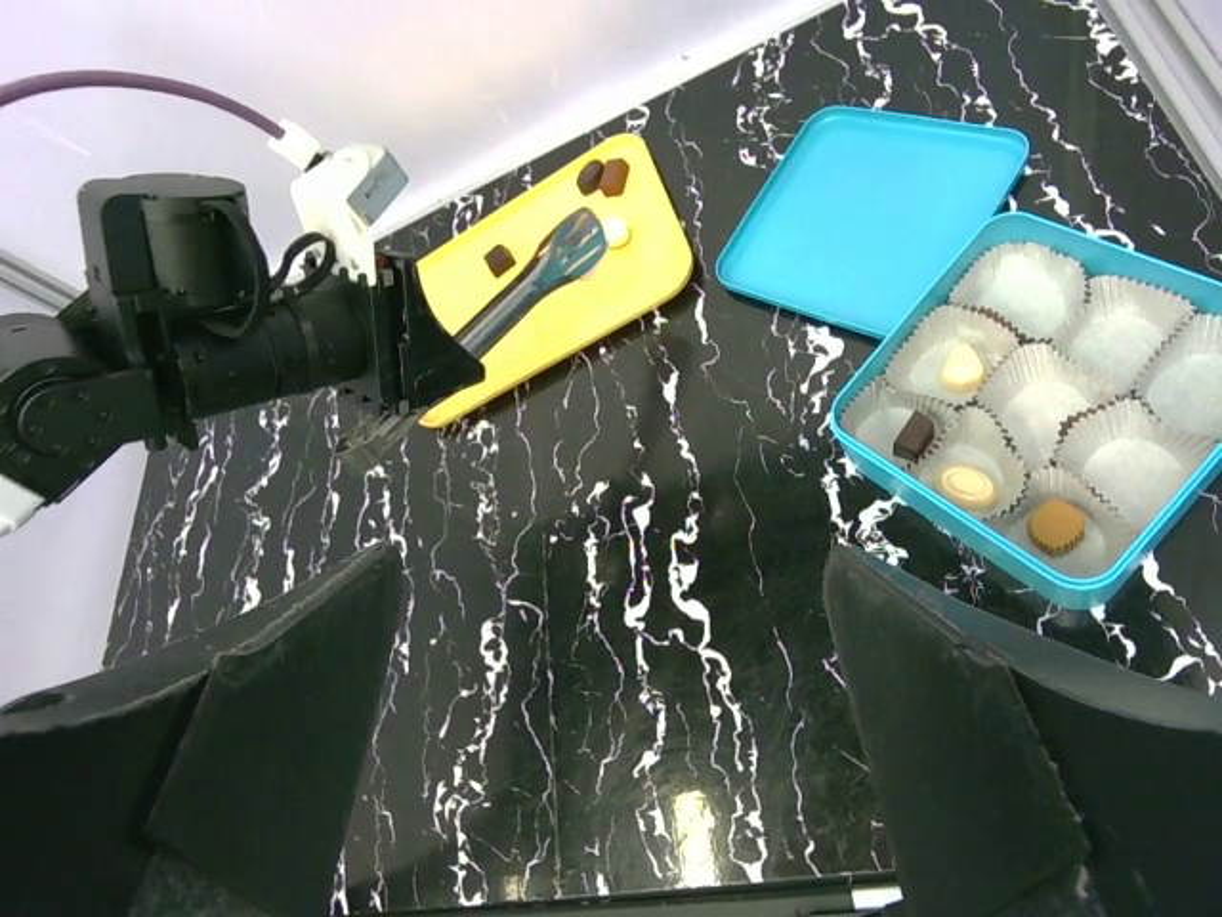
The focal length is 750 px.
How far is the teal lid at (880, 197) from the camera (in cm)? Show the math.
Actual size ≈ 18.9 cm
Edges: (806, 314), (931, 120)
Size in the image = sqrt((931 - 806)^2 + (314 - 120)^2) = 231 px
Depth = focal length * actual size / size in the image = 750 * 18.9 / 231 = 61.4 cm
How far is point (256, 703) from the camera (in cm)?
9.0
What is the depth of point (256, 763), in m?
0.090
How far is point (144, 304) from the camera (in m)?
0.342
